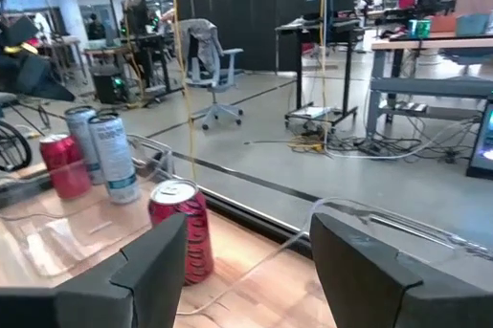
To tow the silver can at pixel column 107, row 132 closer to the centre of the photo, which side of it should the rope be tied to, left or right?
Right
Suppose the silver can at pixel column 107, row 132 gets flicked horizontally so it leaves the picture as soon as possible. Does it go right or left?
Left
